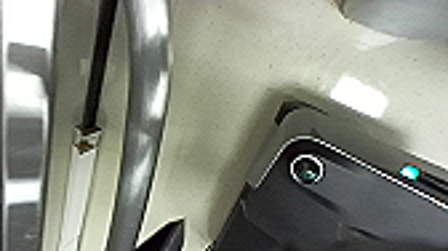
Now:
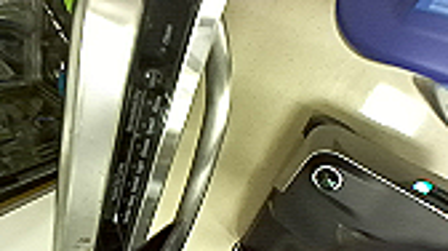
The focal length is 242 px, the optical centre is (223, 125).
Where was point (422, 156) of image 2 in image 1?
[399, 140]
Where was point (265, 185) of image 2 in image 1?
[237, 182]
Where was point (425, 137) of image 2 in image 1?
[399, 120]
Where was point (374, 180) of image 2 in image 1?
[359, 167]
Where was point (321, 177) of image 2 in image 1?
[300, 168]
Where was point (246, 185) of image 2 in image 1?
[216, 183]
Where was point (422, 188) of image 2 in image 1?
[409, 173]
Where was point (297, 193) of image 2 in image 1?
[273, 189]
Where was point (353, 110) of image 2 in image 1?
[326, 94]
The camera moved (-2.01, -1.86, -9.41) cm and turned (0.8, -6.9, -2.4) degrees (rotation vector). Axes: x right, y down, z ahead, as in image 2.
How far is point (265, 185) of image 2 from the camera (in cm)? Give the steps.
Same point in image 1: (237, 182)
Lens distortion: small
With the camera's turn undone = (237, 182) rotated by (-0.8, 6.9, 2.4) degrees = (264, 188)
Disparity in y = 188 - 185 = 3 px, too small to triangulate
Estimated depth ~ 90.2 cm
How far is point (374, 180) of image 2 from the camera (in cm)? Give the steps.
Same point in image 1: (359, 167)
Lens distortion: small
With the camera's turn undone = (359, 167) rotated by (-0.8, 6.9, 2.4) degrees = (399, 181)
Disparity in x = 399 - 374 = 25 px
Pixels from centre = 399 - 223 = 176 px
Depth = (focal length * move right - pixels from centre * move ahead) / disparity = (242 * (-2.01) - 176 * (-9.41)) / 25 = (-486.42 - (-1656.16)) / 25 = 1169.74 / 25 = 46.8 cm
